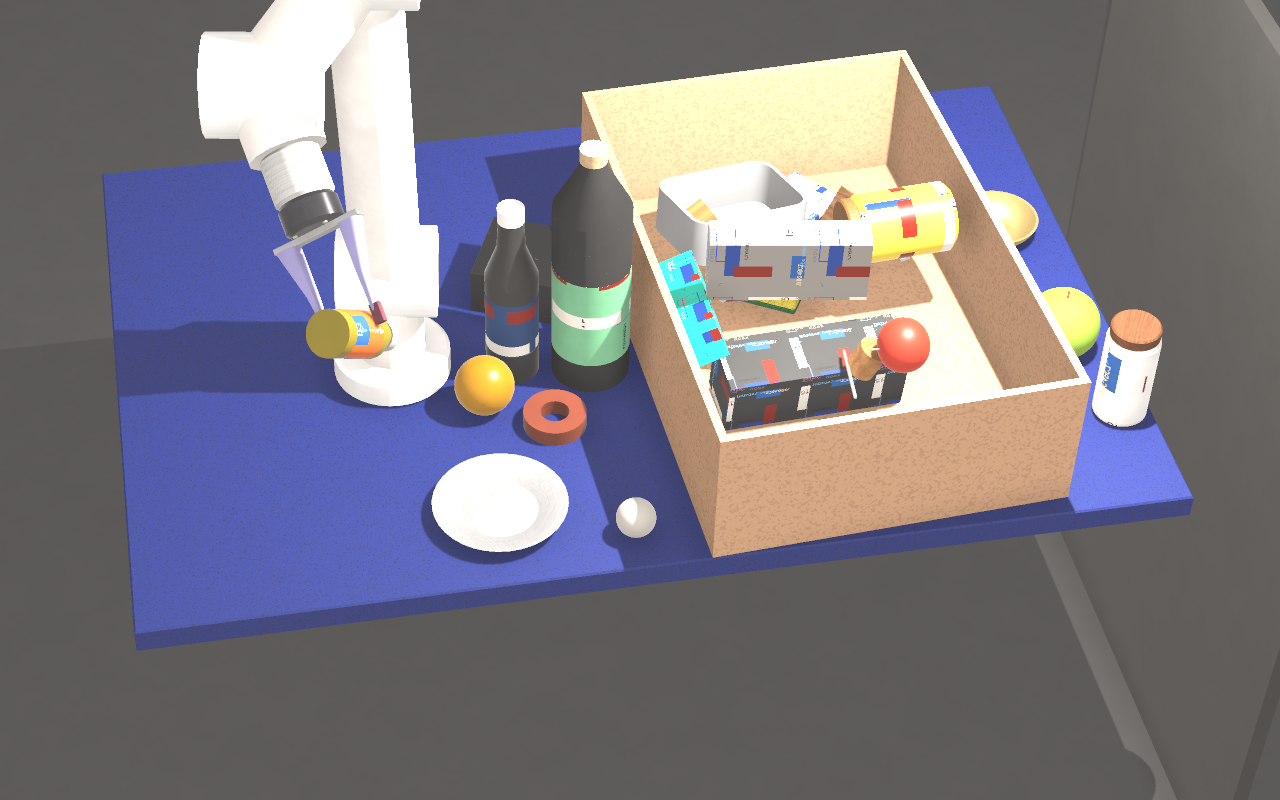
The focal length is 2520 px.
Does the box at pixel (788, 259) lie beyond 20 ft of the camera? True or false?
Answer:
false
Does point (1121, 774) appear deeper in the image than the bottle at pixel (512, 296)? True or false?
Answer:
true
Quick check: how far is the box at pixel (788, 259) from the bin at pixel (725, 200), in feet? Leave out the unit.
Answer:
1.0
